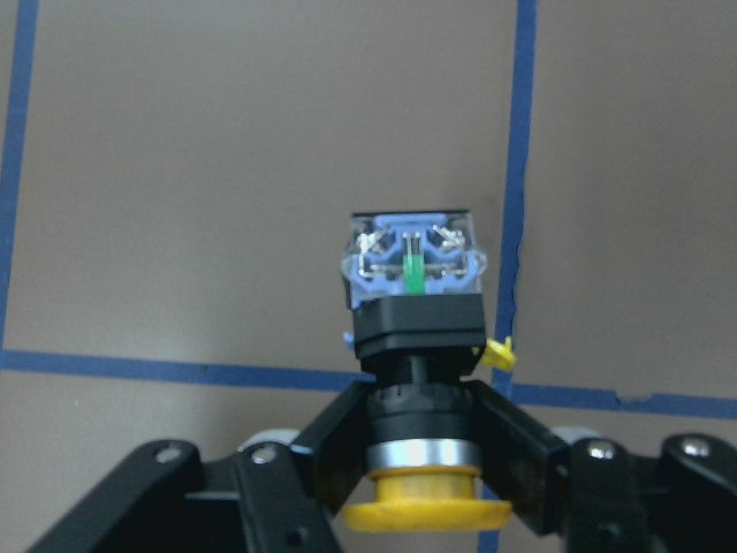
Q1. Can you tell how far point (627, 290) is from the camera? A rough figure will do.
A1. Approx. 25cm

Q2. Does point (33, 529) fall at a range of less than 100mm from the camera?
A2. Nope

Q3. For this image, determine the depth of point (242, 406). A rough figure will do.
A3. Approx. 25cm

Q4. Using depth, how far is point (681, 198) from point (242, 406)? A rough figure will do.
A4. Approx. 22cm

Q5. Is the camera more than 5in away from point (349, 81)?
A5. Yep

